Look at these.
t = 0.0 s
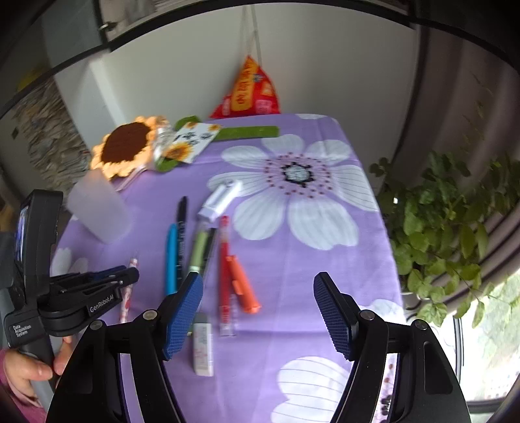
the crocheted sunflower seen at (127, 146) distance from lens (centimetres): 31
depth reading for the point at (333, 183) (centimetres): 27
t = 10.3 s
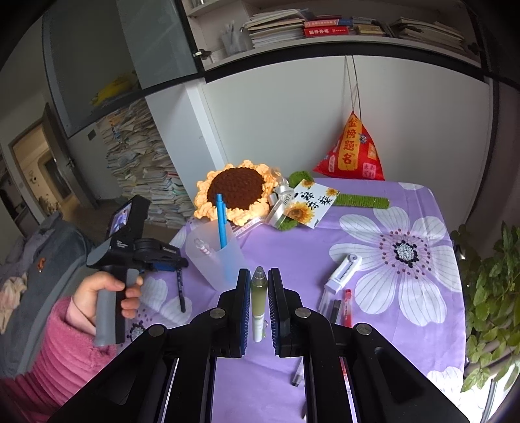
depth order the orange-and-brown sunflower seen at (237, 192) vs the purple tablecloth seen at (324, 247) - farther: orange-and-brown sunflower
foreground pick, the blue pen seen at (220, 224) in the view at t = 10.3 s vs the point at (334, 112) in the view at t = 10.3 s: blue pen seen at (220, 224) in the view at t = 10.3 s
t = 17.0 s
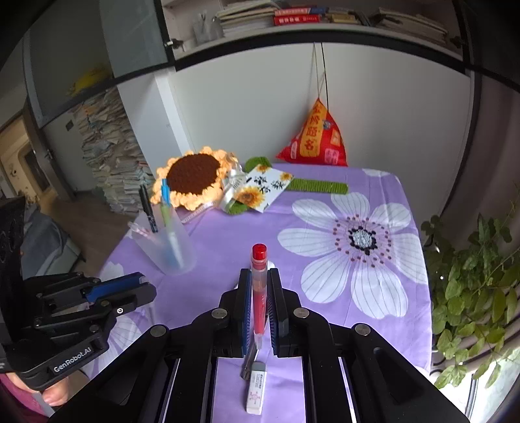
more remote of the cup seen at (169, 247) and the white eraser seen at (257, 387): cup
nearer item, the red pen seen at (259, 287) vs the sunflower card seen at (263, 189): red pen
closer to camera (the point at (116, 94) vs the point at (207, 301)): point at (207, 301)
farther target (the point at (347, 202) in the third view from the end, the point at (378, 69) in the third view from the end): point at (378, 69) in the third view from the end
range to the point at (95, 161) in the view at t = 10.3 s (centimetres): 185
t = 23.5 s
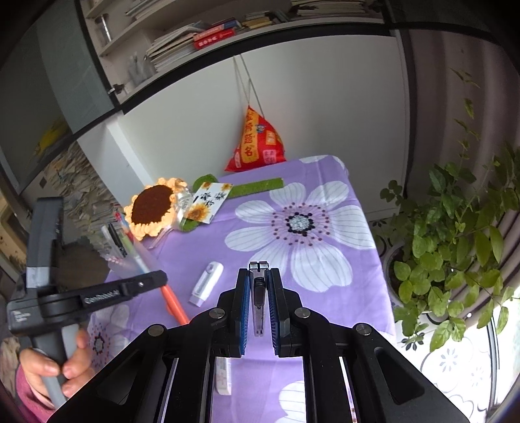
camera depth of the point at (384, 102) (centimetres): 49
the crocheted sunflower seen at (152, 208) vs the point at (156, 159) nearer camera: crocheted sunflower seen at (152, 208)
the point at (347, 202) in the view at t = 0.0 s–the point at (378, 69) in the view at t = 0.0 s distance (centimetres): 56
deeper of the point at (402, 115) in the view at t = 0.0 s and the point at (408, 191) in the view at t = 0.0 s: point at (402, 115) in the view at t = 0.0 s
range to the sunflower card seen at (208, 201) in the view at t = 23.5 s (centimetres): 42
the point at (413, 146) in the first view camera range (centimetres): 58
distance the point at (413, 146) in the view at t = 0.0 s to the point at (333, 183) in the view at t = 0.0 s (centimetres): 64
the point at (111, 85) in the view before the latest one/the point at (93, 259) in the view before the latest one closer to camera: point at (111, 85) in the view before the latest one
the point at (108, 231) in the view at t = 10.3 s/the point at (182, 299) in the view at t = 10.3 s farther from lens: point at (182, 299) in the view at t = 10.3 s
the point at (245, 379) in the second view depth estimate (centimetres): 19
